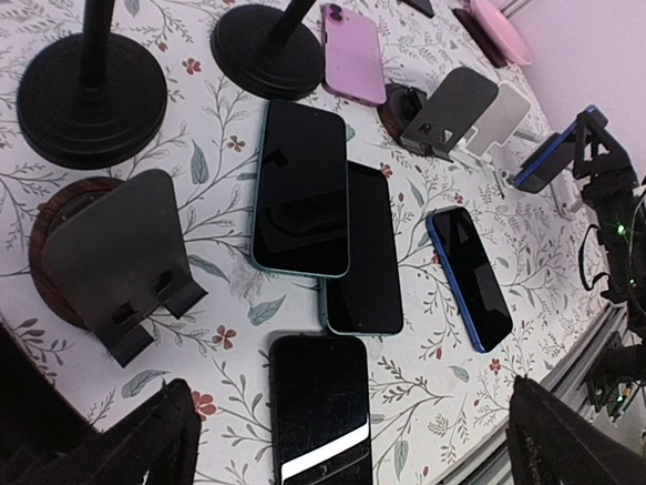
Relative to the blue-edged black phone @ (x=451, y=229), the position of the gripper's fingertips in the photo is lower.
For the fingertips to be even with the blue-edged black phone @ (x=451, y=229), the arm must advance 266 mm.
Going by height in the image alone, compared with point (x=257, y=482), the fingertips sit higher.
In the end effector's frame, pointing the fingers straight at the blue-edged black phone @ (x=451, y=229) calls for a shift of 100 mm to the right and 87 mm down.
